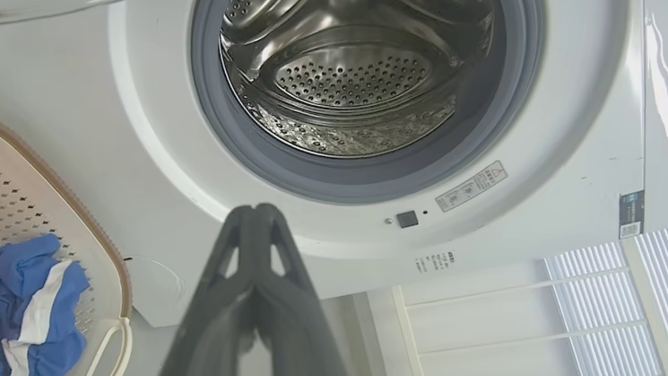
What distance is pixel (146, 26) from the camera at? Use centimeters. Depth: 42.7 centimeters.
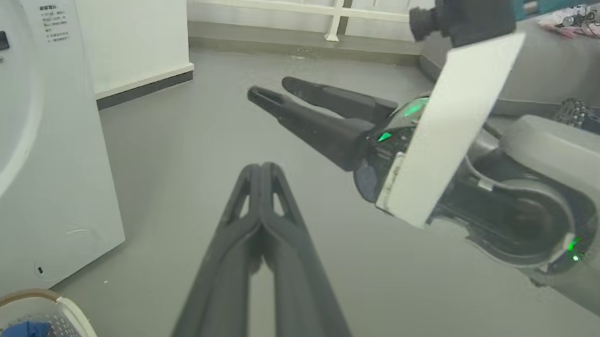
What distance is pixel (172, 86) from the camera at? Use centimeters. Depth: 129.9 centimeters.
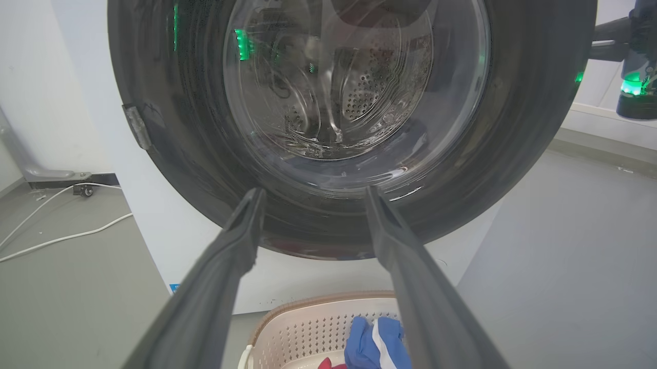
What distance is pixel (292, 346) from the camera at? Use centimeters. Depth: 43.1 centimeters.
